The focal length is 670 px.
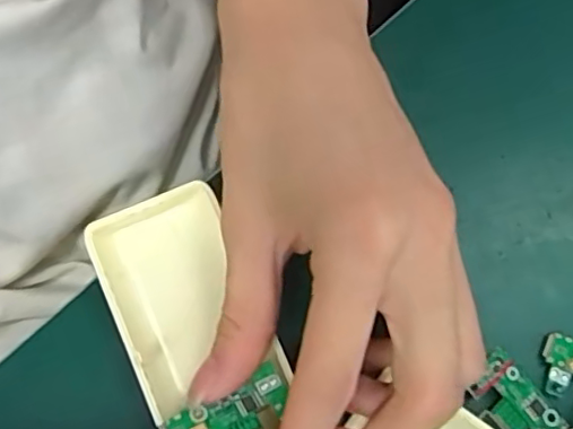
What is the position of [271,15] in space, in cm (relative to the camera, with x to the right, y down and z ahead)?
(-0.4, -6.0, 20.8)

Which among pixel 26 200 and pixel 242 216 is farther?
pixel 26 200

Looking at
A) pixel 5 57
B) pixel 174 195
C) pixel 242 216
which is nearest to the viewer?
pixel 242 216

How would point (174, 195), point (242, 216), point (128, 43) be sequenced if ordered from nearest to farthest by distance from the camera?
point (242, 216), point (174, 195), point (128, 43)

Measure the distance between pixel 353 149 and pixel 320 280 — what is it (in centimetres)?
3.6

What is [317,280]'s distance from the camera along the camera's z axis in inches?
6.91

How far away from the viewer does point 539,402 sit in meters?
0.21

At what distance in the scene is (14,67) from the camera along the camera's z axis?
0.32 metres

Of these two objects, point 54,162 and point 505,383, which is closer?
point 505,383

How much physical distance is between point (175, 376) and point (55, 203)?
0.488 feet

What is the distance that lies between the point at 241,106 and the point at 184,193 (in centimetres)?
4.2

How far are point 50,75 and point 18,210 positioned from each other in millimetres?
67

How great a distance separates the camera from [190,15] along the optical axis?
382 millimetres

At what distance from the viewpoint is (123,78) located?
0.36m

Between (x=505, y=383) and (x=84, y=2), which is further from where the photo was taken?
(x=84, y=2)

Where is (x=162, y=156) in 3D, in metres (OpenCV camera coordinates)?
(-0.066, -0.030, 0.358)

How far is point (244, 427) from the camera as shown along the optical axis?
0.665 ft

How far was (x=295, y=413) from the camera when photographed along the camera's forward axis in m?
0.18

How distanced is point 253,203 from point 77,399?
0.308 feet

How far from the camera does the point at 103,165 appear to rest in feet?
1.12

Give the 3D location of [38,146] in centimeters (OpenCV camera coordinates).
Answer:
(-11.9, -3.2, 32.7)

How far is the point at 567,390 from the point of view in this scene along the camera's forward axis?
0.22 metres

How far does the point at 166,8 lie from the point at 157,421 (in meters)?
0.25
